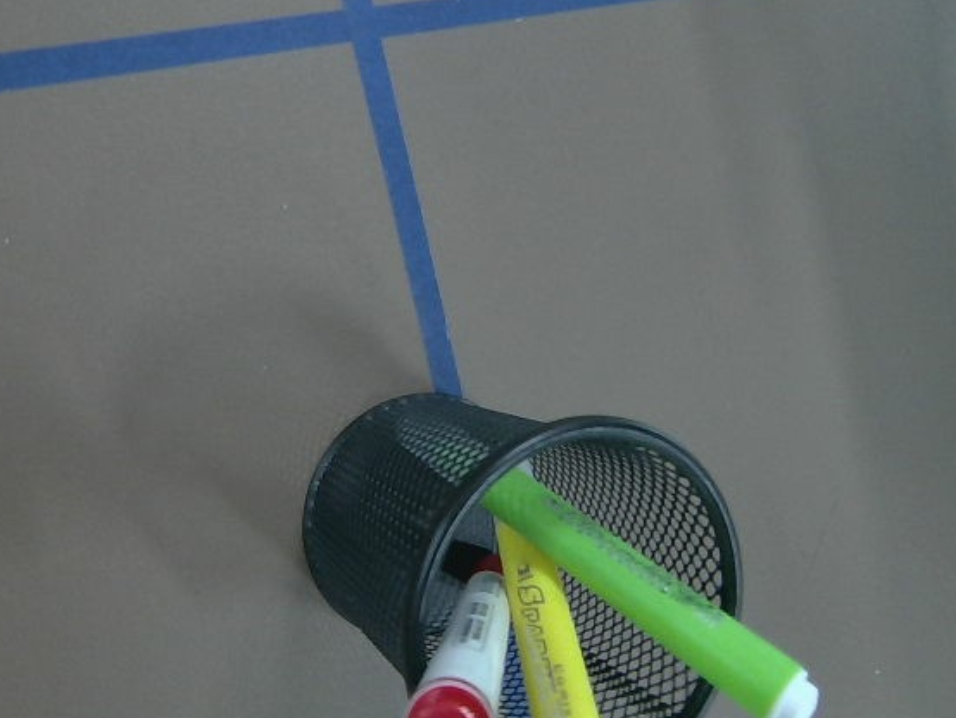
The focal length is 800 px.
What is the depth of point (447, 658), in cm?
17.2
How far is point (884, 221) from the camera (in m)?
0.355
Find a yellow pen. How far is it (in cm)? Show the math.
Location: (556, 675)
Edges: (517, 641), (575, 630)
Apparent size = sqrt((575 - 517)^2 + (641 - 630)^2) = 59 px
Physical size ≈ 1.5 cm
Depth = focal length * physical size / apparent size = 800 * 1.5 / 59 = 20.3 cm
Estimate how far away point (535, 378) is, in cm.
28.8
